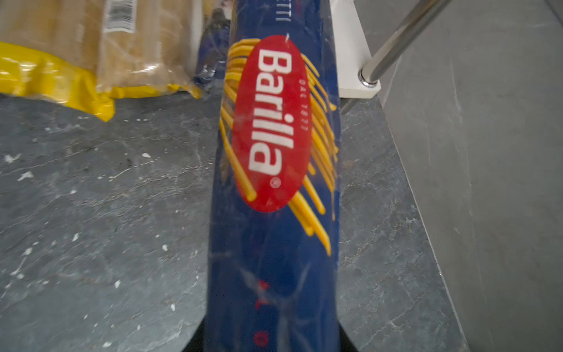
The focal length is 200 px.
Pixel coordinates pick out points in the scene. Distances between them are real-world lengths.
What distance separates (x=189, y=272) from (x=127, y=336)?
7.2 cm

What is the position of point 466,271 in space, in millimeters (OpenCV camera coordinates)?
(314, 142, 314)

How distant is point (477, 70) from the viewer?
0.282m

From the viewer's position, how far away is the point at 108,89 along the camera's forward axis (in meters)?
0.163

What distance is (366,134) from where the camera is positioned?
33.4 centimetres

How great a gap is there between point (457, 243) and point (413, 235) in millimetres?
91

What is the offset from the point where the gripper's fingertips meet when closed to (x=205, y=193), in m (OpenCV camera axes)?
(-0.079, -0.030, 0.150)

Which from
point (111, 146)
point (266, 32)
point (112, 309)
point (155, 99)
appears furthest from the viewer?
point (155, 99)

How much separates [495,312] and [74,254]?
1.794ft

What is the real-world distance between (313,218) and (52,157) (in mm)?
295

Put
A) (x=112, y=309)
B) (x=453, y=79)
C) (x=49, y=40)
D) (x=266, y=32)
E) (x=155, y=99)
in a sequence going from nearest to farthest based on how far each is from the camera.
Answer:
(x=266, y=32)
(x=49, y=40)
(x=112, y=309)
(x=155, y=99)
(x=453, y=79)

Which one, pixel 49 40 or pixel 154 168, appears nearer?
pixel 49 40

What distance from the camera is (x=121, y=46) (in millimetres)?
158

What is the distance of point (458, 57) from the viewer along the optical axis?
30.0 centimetres

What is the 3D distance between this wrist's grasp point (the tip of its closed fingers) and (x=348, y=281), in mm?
208

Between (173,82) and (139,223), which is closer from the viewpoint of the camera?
(173,82)

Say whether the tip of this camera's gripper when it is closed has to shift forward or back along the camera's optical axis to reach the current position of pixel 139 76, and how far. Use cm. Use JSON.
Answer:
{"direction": "forward", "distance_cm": 6.7}

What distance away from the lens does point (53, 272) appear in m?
0.189

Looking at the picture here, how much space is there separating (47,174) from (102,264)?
109 mm

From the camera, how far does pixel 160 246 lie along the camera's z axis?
0.710 feet

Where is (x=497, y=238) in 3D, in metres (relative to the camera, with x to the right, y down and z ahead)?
(0.323, 0.083, 0.279)

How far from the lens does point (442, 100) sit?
12.84 inches

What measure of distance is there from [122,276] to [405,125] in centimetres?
49.2

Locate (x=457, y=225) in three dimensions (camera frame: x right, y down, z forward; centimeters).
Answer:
(30.7, 7.5, 32.2)

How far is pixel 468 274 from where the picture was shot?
31.2 centimetres

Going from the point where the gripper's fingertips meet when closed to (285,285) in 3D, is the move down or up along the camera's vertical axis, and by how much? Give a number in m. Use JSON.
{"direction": "up", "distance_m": 0.022}

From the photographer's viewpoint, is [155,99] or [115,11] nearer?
[115,11]
